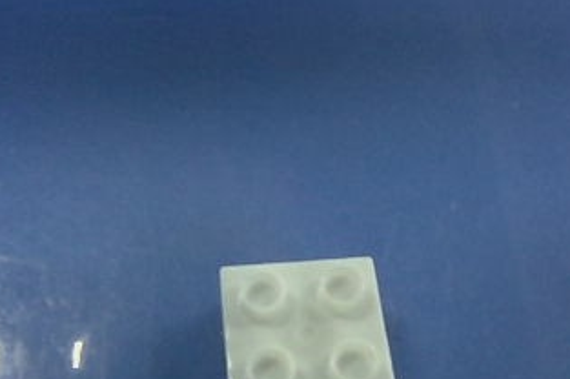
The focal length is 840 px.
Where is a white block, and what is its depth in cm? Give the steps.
Location: (308, 356)
Opposite edges: (226, 347), (386, 337)
Span in the image = √((386 - 226)² + (347 - 337)²) = 160 px
Physical span ≈ 3.1 cm
Distance from the camera = focal length · physical span / span in the image = 840 · 3.1 / 160 = 16.3 cm
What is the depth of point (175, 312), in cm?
18.9
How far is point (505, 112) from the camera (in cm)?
22.0
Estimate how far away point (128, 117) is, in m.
0.216
